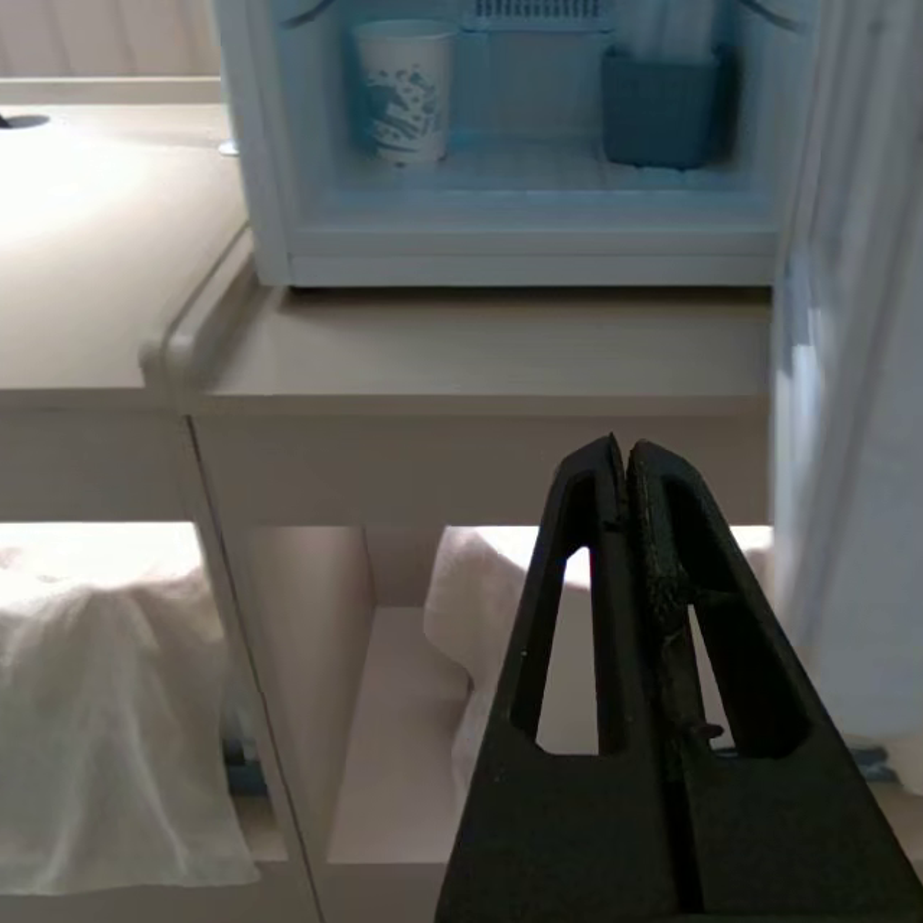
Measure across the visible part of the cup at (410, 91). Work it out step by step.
Physical span ~ 6.0 cm
Opposite edges: (365, 91), (449, 91)
Apparent span = 449 - 365 = 84 px
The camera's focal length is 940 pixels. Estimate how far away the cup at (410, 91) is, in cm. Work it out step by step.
Distance from the camera = focal length * physical span / apparent span = 940 * 6.0 / 84 = 67.1 cm
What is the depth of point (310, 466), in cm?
57.6
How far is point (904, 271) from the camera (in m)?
0.225
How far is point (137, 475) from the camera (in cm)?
58.4
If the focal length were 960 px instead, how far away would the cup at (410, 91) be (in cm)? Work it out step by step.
Distance from the camera = focal length * physical span / apparent span = 960 * 6.0 / 84 = 68.6 cm
